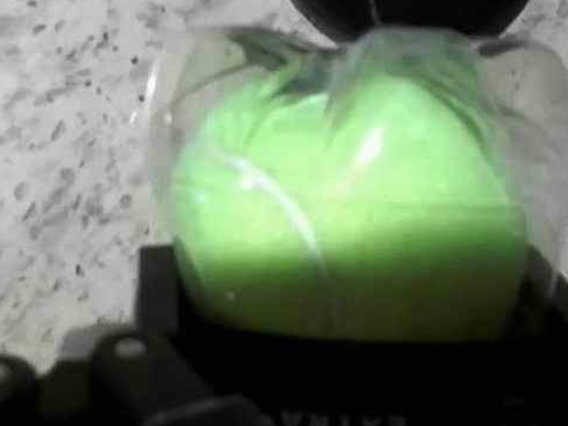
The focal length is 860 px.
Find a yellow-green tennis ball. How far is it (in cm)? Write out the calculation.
Position in the image: (347, 213)
Edge pixels: (168, 202), (521, 207)
Apparent size = √((521 - 168)² + (207 - 202)²) = 353 px
Real size ≈ 6.1 cm
Distance = focal length · real size / apparent size = 860 · 6.1 / 353 = 14.9 cm
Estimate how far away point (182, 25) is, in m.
0.220
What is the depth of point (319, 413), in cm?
14.0
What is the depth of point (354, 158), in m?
0.147
